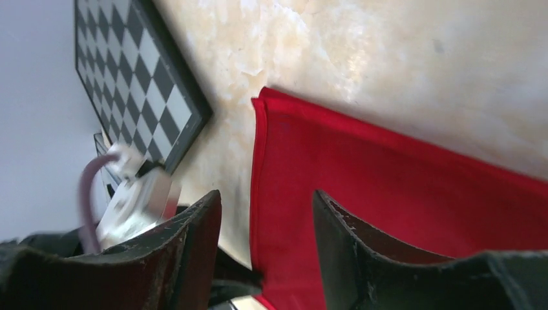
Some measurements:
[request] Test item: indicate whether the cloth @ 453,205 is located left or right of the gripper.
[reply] Right
